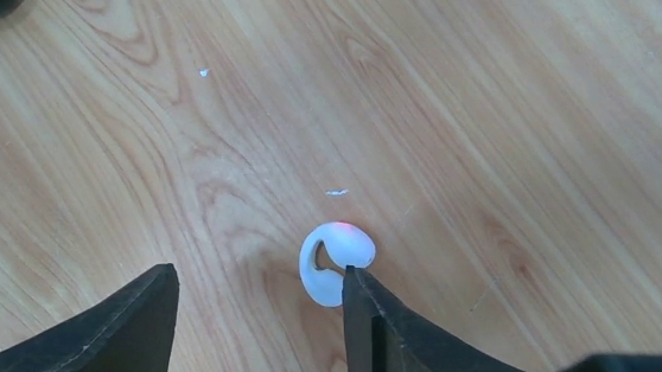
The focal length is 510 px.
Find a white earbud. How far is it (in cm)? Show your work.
Pixel: (350, 248)
Endpoints: (307, 292), (356, 226)
Size in pixels = sqrt((356 - 307)**2 + (292 - 226)**2) = 82 px
True size ~ 2.9 cm
Depth = focal length * true size / size in pixels = 510 * 2.9 / 82 = 18.0 cm
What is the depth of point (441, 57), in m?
0.16
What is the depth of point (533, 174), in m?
0.16
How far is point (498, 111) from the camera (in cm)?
16.1
